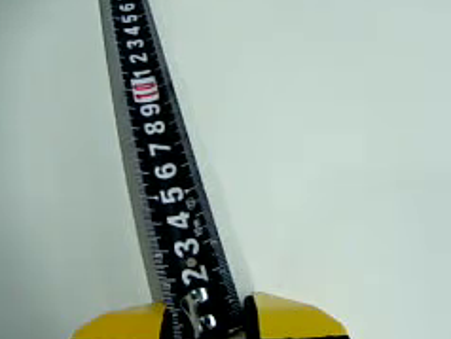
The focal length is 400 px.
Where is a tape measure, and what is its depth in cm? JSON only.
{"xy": [175, 224], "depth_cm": 13.6}
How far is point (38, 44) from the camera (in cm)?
21.0
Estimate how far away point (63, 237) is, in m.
0.145
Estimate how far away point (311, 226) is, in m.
0.141
